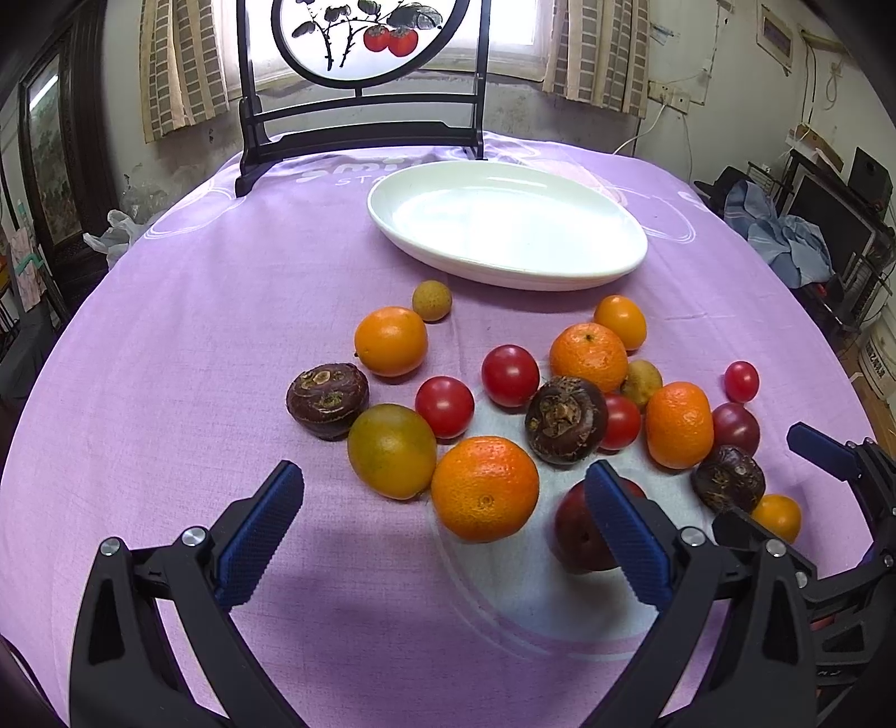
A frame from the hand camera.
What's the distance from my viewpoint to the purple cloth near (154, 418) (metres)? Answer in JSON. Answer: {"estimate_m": 0.157}
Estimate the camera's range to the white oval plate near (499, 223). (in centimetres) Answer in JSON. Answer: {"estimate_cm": 30.3}
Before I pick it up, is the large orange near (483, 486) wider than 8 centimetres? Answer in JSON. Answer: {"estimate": false}
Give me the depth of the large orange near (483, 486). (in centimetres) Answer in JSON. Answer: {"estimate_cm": 12.1}
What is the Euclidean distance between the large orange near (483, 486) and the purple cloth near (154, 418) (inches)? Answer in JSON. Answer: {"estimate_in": 7.8}
